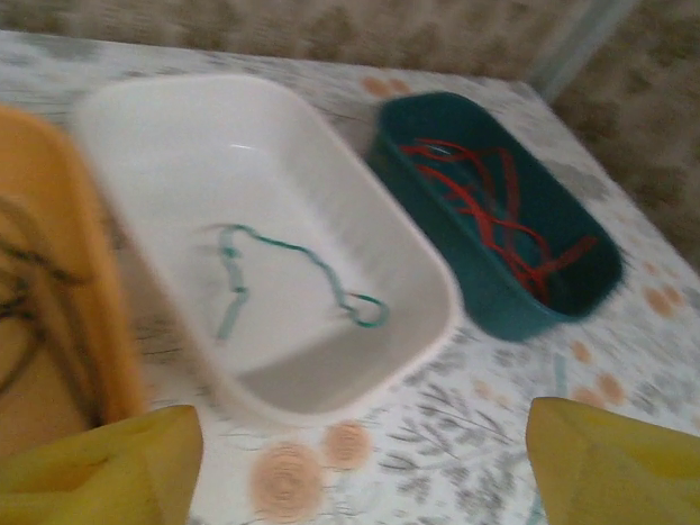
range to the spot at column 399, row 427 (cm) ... 28.1
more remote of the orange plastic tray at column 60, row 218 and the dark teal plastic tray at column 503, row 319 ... dark teal plastic tray
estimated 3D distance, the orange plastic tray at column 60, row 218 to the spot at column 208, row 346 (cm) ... 13.5
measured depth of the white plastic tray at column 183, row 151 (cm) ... 33.0
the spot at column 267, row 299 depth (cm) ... 29.5
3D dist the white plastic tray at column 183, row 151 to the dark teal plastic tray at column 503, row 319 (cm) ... 27.2
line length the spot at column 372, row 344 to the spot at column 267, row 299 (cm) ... 7.8
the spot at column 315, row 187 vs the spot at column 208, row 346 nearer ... spot at column 208, row 346
